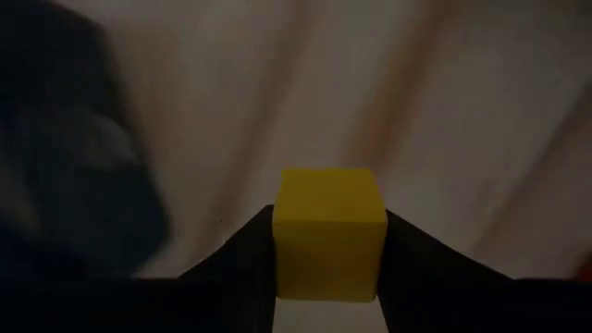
the yellow block at (329, 214) width, estimated (cm) ... 2.9
camera depth of the yellow block at (329, 214) (cm) ... 7.9
